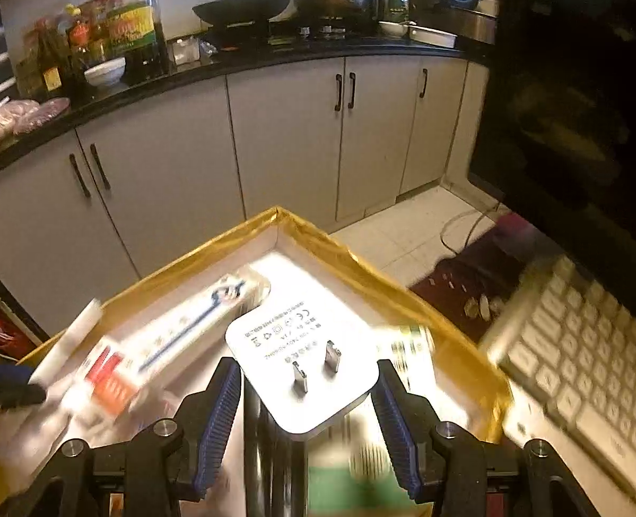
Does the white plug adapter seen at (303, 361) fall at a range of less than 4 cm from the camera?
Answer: no
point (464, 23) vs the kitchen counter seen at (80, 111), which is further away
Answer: point (464, 23)
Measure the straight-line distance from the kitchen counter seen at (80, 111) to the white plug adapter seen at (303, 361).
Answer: 75.5 cm
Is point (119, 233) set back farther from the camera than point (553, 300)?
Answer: yes
